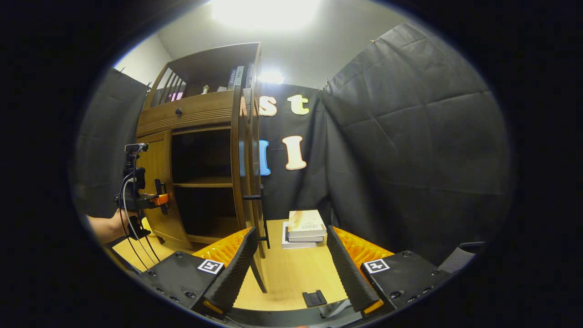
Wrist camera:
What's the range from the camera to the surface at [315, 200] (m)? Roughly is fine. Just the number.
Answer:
1.27
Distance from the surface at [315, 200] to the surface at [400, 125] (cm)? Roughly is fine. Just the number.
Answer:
98
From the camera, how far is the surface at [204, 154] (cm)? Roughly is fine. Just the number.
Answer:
74
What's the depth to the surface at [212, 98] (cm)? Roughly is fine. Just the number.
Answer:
43
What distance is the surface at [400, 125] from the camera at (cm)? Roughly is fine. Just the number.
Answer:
50
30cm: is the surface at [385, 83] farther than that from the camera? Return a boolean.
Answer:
true
